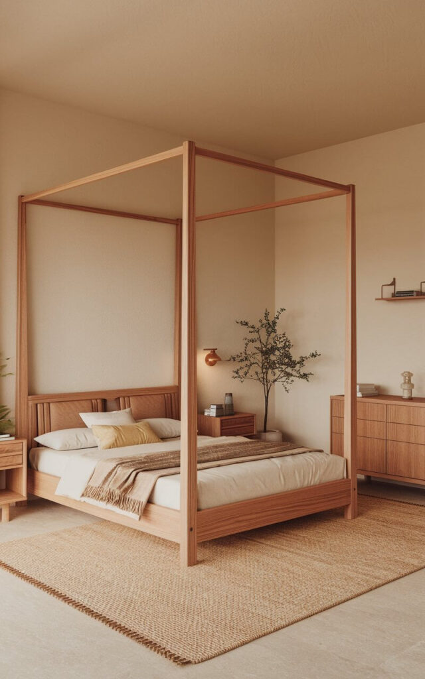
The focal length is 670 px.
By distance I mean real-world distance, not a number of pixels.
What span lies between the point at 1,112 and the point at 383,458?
14.5 feet

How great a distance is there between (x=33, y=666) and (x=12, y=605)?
694mm

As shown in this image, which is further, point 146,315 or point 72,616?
point 146,315

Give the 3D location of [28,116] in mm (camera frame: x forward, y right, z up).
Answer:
(5617, -1544, 1872)

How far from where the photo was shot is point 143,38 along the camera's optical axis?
458 cm

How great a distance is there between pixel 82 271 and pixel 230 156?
7.27 ft

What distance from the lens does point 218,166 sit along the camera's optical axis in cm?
716

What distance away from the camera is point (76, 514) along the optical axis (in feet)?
17.4

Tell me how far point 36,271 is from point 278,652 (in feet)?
12.4

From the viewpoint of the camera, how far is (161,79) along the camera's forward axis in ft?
17.4

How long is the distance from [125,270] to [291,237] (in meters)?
2.18

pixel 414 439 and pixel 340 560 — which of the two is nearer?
pixel 340 560

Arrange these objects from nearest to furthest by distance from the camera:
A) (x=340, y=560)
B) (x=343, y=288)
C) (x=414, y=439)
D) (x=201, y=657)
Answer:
(x=201, y=657)
(x=340, y=560)
(x=414, y=439)
(x=343, y=288)

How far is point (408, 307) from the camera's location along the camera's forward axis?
21.0ft

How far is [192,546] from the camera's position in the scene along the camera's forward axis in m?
4.04

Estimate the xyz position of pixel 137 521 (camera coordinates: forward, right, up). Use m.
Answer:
(4.35, -0.49, -1.18)

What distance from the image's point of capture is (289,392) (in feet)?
24.7

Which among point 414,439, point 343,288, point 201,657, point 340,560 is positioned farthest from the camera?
point 343,288

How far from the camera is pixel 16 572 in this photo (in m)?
3.95

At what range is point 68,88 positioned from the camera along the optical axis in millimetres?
5484

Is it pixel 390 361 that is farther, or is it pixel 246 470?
pixel 390 361

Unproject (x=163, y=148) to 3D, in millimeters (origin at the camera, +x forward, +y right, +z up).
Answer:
(6613, -488, 1890)

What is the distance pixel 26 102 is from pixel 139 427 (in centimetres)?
288
